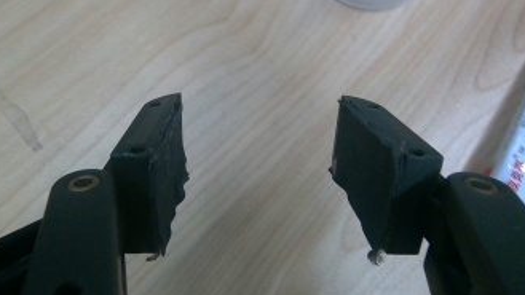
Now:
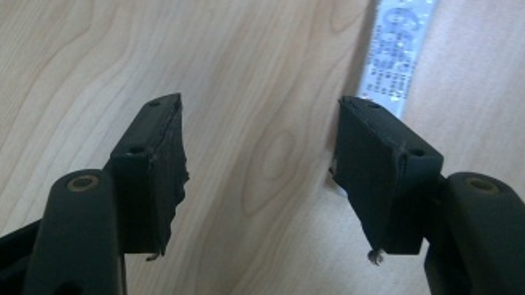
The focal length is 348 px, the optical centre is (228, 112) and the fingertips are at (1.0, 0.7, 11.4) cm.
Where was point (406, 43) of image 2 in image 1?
out of view
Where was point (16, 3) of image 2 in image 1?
out of view
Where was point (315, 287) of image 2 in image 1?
out of view
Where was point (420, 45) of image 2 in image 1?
out of view
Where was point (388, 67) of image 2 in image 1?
out of view
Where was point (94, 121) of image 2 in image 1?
[207, 107]
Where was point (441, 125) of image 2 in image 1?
out of view
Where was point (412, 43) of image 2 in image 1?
out of view
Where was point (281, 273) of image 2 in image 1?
out of view
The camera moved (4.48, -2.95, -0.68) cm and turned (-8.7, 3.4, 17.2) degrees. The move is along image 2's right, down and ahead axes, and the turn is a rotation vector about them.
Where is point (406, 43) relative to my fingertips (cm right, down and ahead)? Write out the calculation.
Match in image 1: out of view, so can't triangulate
Depth by eye ≈ 15.1 cm
Right of the camera = (x − centre x) × depth ÷ focal length = (406 − 228) × 15.1 ÷ 348 = 7.7 cm
Down from the camera = (y − centre y) × depth ÷ focal length = (43 − 112) × 15.1 ÷ 348 = -3.0 cm
From the fingertips = (right, down, depth) − fingertips = (7.7, -3.0, 15.1) − (1.0, 0.7, 11.4) = (6.7, -3.7, 3.7) cm
Between the fingers? no
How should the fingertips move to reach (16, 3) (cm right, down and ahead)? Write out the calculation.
Match in image 1: out of view, so can't triangulate
Depth by eye ≈ 19.5 cm
Right of the camera = (x − centre x) × depth ÷ focal length = (16 − 228) × 19.5 ÷ 348 = -11.9 cm
Down from the camera = (y − centre y) × depth ÷ focal length = (3 − 112) × 19.5 ÷ 348 = -6.1 cm
From the fingertips = (right, down, depth) − fingertips = (-11.9, -6.1, 19.5) − (1.0, 0.7, 11.4) = (-12.9, -6.8, 8.1) cm
Between the fingers? no
